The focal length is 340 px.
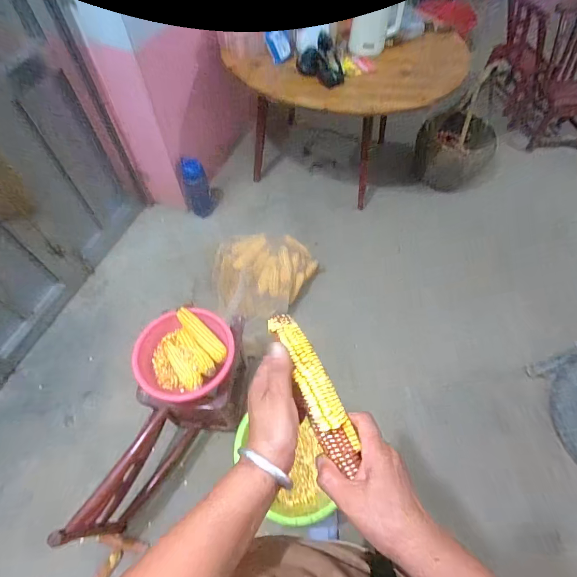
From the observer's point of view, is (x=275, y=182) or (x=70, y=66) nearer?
(x=70, y=66)

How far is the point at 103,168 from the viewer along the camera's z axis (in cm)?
157.5

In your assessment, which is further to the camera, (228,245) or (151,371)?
(228,245)

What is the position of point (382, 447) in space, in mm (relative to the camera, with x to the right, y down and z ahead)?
(92, 157, 337)

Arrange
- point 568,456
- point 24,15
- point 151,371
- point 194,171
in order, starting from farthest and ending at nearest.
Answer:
1. point 194,171
2. point 568,456
3. point 24,15
4. point 151,371

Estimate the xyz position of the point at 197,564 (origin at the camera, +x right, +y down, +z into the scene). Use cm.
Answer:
(-7.3, 22.2, 27.5)

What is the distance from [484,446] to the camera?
4.357ft

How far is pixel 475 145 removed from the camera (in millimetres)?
1822

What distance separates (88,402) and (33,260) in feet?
2.133

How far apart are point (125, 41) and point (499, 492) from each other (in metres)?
2.158

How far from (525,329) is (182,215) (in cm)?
167.4

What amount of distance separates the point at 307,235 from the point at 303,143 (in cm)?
69.6

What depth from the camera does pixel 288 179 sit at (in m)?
1.885

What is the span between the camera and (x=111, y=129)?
1.514 metres

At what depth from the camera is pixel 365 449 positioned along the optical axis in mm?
341

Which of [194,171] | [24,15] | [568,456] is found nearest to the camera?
[24,15]

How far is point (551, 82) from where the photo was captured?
6.365 ft

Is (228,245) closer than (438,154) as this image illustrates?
Yes

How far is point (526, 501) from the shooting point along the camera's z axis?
1202 millimetres

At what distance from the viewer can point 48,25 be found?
3.835 feet

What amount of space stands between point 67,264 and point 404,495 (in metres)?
1.702

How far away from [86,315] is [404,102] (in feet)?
5.542

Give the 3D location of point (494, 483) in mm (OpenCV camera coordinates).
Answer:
(763, 722, 1269)
